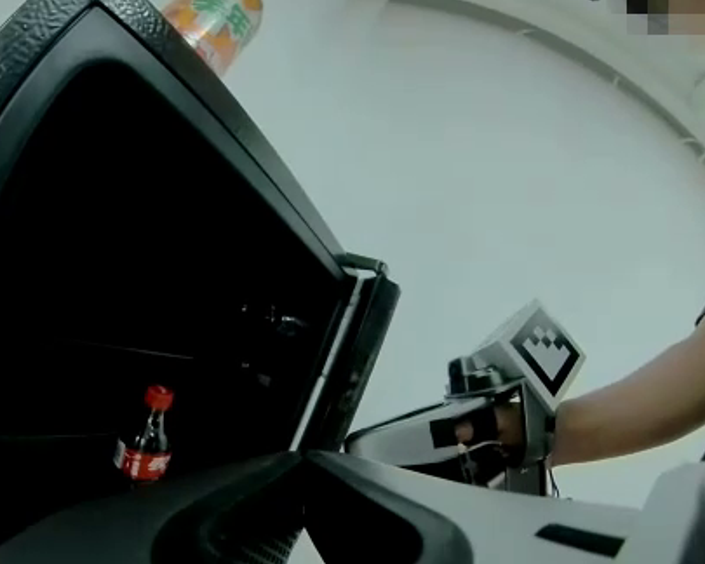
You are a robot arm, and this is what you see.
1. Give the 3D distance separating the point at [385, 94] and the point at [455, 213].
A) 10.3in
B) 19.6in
B
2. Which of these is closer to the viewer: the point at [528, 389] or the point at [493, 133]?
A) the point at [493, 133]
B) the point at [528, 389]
B
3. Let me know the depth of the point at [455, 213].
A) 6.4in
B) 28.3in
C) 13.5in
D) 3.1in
B
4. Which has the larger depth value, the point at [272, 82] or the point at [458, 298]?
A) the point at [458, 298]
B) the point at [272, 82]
B
